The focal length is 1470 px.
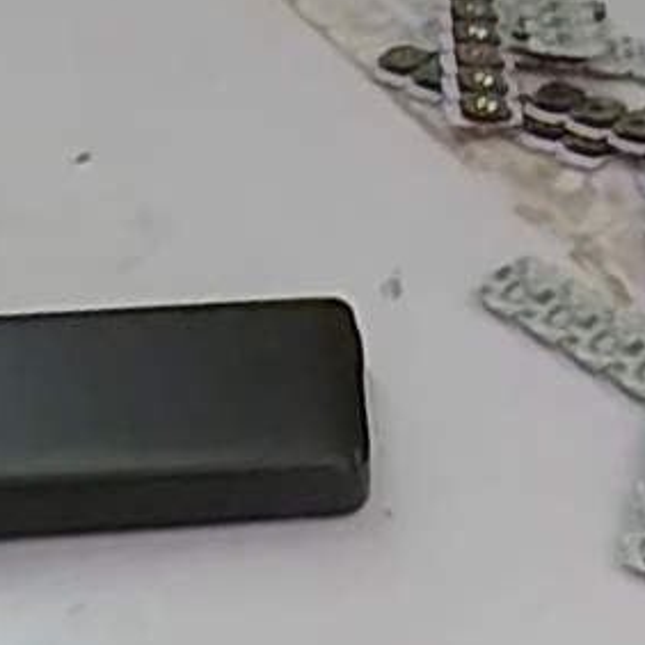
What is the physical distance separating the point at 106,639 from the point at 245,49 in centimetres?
29.7

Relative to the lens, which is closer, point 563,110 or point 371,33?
point 563,110

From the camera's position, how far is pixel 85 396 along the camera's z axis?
439 millimetres

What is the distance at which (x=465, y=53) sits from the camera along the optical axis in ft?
1.94

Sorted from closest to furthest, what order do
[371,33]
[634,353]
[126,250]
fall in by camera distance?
1. [634,353]
2. [126,250]
3. [371,33]

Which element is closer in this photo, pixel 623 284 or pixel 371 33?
pixel 623 284

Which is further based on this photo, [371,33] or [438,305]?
[371,33]

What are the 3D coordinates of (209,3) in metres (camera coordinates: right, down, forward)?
(-0.051, -0.142, 0.644)

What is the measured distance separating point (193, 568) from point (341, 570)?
0.04 m

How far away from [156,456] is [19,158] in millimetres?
181

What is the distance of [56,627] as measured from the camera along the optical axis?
411mm

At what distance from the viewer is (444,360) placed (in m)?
0.48

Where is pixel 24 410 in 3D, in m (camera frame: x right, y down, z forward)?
(-0.087, 0.025, 0.436)

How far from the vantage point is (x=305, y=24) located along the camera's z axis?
646mm

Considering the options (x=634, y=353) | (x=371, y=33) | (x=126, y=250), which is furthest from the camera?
(x=371, y=33)

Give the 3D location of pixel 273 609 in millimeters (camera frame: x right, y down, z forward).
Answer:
(-13, 77, 411)

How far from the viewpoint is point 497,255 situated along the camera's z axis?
0.51m

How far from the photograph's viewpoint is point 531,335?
482mm

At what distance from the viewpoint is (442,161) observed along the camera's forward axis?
22.09 inches

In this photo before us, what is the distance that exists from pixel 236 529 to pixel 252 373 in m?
0.05

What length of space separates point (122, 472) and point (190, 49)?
25.2 cm

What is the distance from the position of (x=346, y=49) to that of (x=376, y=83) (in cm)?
2.9

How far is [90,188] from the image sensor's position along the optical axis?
0.56 m
